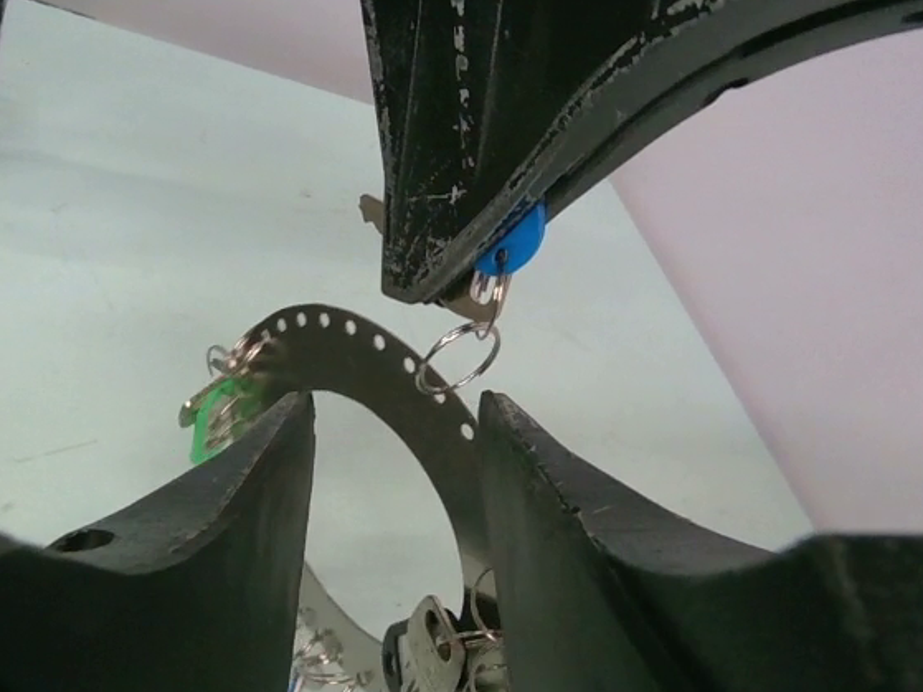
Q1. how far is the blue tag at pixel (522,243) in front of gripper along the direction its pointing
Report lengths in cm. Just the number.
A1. 2.7

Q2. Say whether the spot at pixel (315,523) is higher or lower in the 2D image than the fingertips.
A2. lower

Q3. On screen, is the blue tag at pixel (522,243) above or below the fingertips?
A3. above

